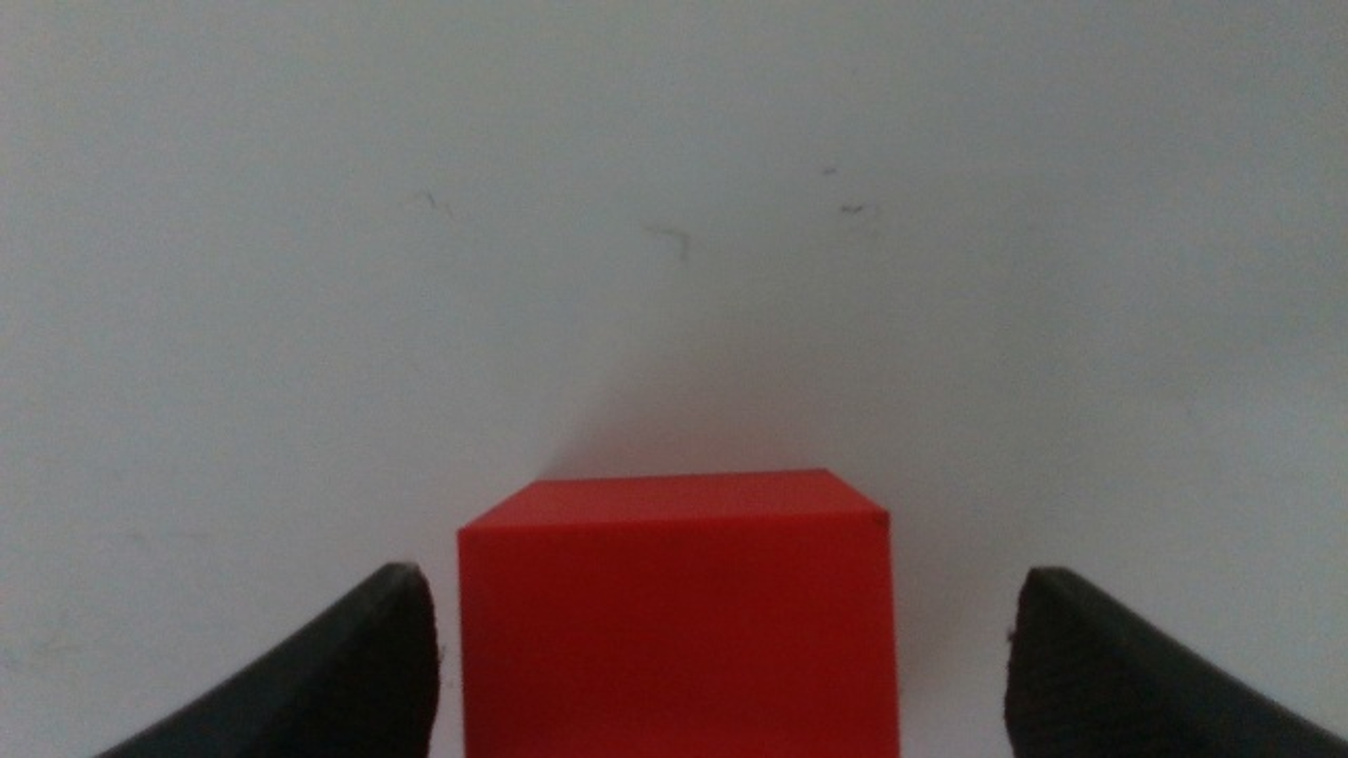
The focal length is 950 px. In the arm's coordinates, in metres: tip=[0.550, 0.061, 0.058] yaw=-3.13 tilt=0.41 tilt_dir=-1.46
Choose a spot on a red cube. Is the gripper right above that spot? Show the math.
Red cube: at (679, 611)
Going straight down, the gripper lands at: (727, 632)
Gap right in the picture ~ -0.006 m
Gap up in the picture ~ 0.003 m
Picture right, in the arm's axes = (cos(yaw), sin(yaw)) = (cos(-3.13), sin(-3.13)) = (-1.000, -0.012)
Picture up, in the arm's axes = (-sin(yaw), cos(yaw)) = (0.012, -1.000)
Move = gap right * picture right + gap up * picture up = -0.006 * (-1.000, -0.012) + 0.003 * (0.012, -1.000) = (0.006, -0.003) m
New position = tip + move = (0.550, 0.061) + (0.006, -0.003) = (0.556, 0.058) m
Length of the move = sqrt(0.006**2 + (-0.003)**2) = 0.007 m
Lined up (within 0.02 m)? 0.007 < 0.02, so yes
